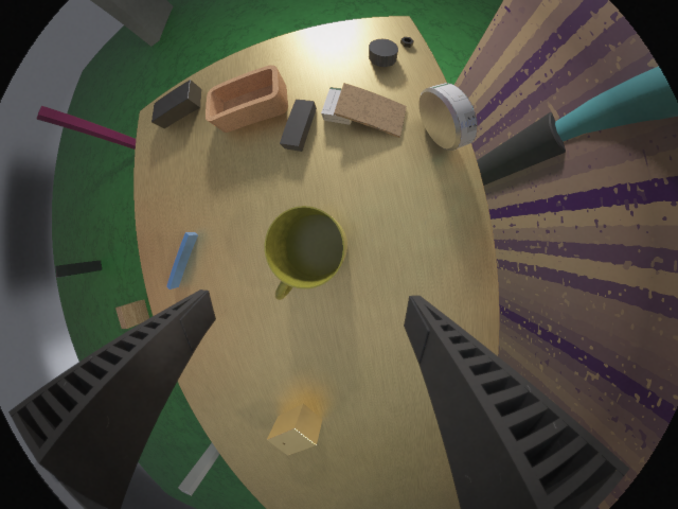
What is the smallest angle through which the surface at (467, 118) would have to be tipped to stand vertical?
About 59 deg
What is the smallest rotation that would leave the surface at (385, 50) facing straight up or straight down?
About 1 deg
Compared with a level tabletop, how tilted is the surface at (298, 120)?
About 0 deg
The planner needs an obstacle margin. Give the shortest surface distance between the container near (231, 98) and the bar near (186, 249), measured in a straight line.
About 6.6 in
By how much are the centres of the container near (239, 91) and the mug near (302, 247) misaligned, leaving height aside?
About 9.7 in
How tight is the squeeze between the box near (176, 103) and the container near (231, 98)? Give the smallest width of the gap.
About 2.1 in
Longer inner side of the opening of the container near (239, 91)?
About 4.0 in
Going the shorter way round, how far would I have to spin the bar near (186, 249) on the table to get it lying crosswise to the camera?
About 58 deg
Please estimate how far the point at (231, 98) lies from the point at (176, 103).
About 4.2 in
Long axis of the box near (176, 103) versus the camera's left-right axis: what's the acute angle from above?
About 11 deg
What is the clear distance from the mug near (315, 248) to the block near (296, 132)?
About 3.5 in
